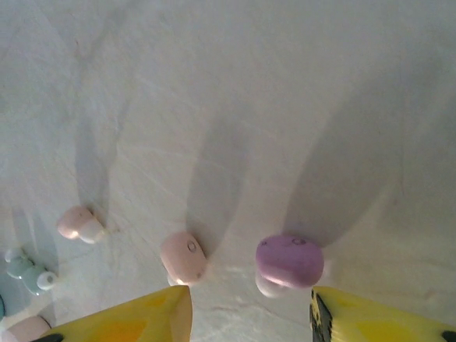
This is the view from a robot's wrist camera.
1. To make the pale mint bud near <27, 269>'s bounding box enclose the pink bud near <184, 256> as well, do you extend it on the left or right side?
right
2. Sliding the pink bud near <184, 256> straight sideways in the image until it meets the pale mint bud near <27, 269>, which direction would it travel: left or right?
left
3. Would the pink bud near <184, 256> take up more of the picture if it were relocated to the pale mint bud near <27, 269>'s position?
no
